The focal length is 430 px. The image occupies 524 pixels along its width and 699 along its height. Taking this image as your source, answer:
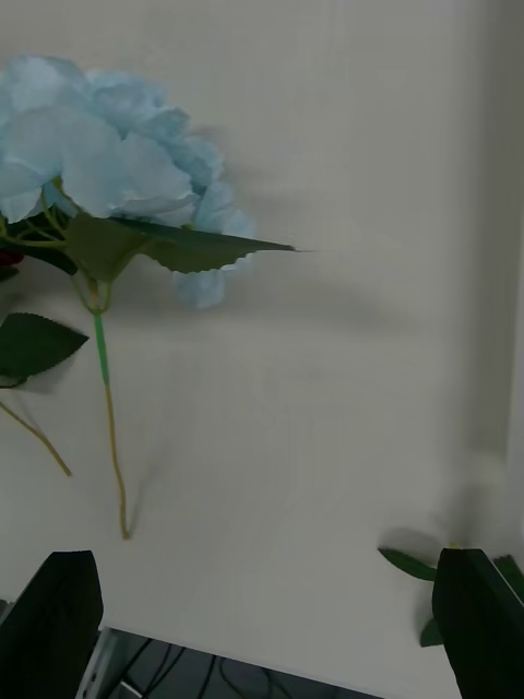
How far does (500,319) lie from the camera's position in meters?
0.23

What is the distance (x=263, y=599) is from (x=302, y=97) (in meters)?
0.33

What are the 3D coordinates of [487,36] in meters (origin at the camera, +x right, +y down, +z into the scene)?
(0.108, -0.147, 0.198)

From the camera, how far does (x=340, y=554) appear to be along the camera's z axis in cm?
29.2

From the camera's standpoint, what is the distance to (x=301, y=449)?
0.912ft

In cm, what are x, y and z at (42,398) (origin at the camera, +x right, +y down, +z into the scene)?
(-16.1, 3.5, 32.2)

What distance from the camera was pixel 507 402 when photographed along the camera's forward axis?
9.38 inches

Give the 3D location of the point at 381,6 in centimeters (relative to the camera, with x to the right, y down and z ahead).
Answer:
(6.1, -16.7, 20.5)

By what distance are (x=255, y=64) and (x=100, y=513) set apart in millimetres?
326

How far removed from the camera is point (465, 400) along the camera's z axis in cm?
24.4

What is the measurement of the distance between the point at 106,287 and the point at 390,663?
0.33 m

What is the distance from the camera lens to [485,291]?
0.743ft

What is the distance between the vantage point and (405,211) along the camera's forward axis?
8.90 inches

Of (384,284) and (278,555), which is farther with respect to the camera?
(278,555)

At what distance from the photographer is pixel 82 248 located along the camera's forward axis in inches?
7.29

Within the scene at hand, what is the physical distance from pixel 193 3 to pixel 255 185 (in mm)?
98

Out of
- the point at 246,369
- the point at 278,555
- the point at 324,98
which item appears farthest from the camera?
the point at 278,555

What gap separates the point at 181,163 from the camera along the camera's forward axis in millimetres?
203

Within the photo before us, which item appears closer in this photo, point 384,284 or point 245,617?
point 384,284

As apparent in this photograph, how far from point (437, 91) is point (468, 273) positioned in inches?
3.61

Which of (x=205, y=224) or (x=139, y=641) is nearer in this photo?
(x=205, y=224)

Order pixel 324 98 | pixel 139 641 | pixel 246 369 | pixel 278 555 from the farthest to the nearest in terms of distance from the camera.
pixel 139 641, pixel 278 555, pixel 246 369, pixel 324 98

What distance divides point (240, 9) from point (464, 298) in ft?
0.63
